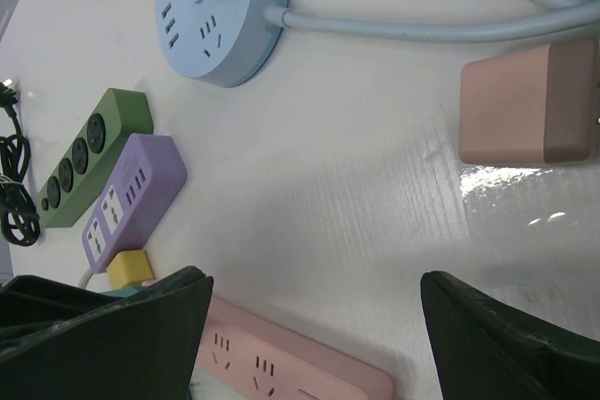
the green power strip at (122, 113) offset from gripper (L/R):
left: 168 millimeters
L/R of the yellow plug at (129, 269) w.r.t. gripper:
left
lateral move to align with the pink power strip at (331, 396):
right: 8 millimeters
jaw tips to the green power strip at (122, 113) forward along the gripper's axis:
208 millimeters
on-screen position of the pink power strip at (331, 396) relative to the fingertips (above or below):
below
